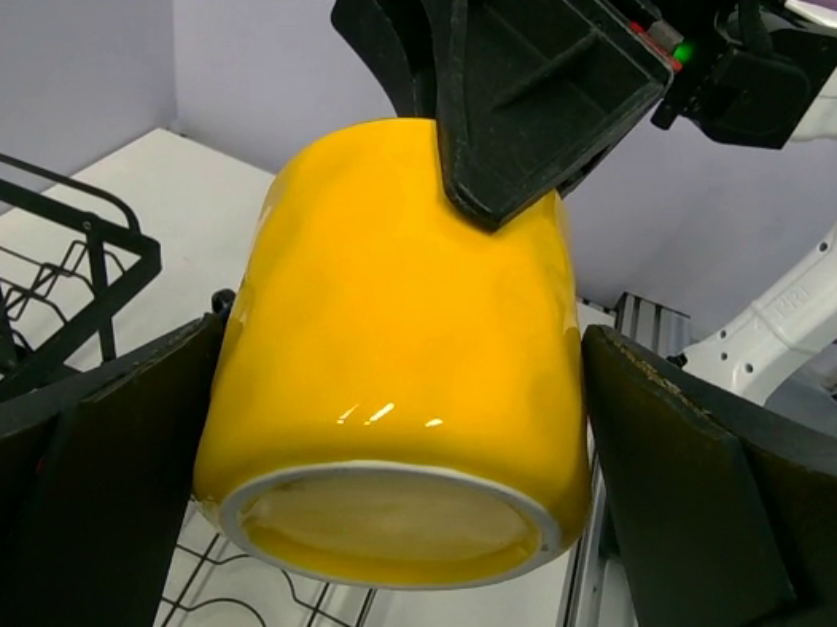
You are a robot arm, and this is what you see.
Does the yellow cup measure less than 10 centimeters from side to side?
Yes.
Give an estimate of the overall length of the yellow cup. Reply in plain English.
The longest side of the yellow cup is approximately 10.4 centimeters.
